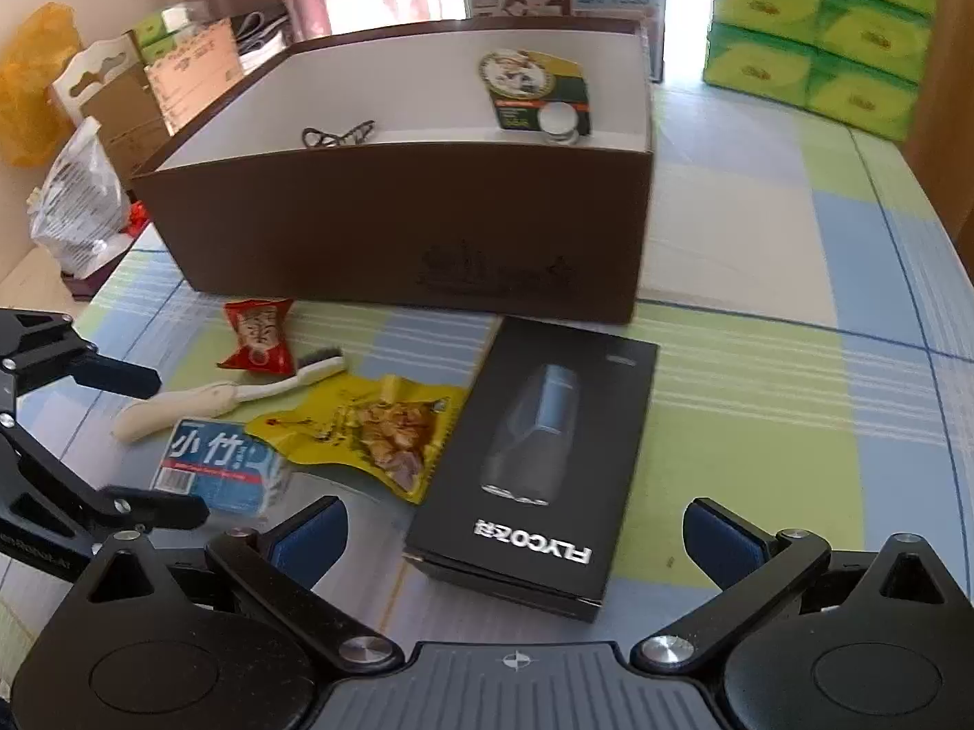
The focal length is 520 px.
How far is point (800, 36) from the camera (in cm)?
40.8
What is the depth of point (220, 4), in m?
1.25
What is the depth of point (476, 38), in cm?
38.0
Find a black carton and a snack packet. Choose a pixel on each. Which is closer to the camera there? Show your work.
Black carton: pixel (518, 515), depth: about 19.1 cm
Snack packet: pixel (255, 320), depth: about 29.3 cm
Depths: 19.1 < 29.3
Closer: black carton
